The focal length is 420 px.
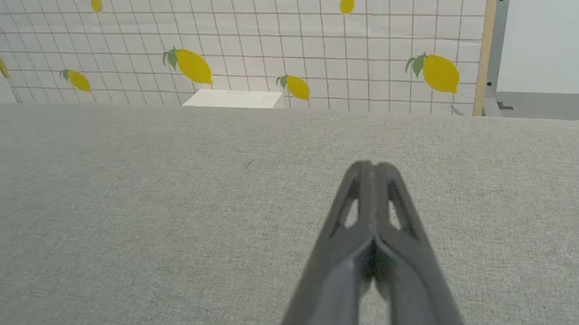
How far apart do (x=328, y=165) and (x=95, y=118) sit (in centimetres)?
30.2

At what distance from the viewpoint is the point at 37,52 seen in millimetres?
1197

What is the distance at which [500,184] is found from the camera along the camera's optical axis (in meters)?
0.317

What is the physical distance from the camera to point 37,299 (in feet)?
0.957

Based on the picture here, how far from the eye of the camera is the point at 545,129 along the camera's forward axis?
389mm

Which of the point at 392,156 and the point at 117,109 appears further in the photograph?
the point at 117,109

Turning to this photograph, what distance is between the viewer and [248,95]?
3.464ft

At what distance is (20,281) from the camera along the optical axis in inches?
12.07

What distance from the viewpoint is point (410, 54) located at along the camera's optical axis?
0.893 m

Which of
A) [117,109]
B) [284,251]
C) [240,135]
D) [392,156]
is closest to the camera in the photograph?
[284,251]

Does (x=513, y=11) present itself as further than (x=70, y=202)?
Yes

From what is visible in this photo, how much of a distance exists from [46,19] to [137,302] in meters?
1.084

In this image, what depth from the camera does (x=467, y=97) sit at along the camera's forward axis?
909 millimetres

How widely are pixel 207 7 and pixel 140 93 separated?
31.8 centimetres

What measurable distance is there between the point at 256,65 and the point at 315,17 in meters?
0.194

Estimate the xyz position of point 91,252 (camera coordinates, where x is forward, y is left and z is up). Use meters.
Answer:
(0.318, 0.134, -0.062)

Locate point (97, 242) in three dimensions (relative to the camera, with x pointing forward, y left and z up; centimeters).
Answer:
(32.6, 13.3, -5.6)

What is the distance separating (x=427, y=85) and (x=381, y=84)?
0.106 meters

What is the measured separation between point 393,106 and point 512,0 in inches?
15.27

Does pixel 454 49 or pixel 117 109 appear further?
pixel 454 49

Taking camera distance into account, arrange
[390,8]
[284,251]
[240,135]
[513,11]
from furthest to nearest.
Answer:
1. [513,11]
2. [390,8]
3. [240,135]
4. [284,251]

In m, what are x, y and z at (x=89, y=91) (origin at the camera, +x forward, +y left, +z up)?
(1.232, 0.538, 0.195)

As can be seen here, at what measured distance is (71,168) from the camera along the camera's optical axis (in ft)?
1.378
